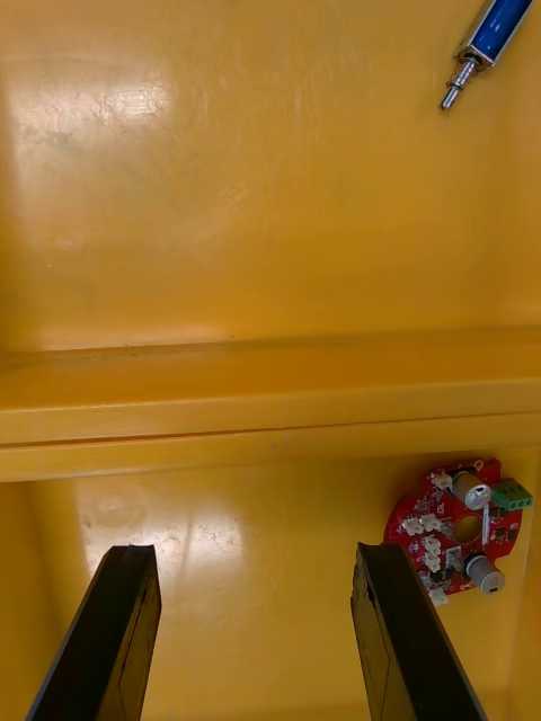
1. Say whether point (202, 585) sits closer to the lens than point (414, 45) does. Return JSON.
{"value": false}
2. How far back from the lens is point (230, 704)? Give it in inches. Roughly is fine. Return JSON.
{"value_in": 12}
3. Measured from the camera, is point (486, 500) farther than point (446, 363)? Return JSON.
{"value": true}
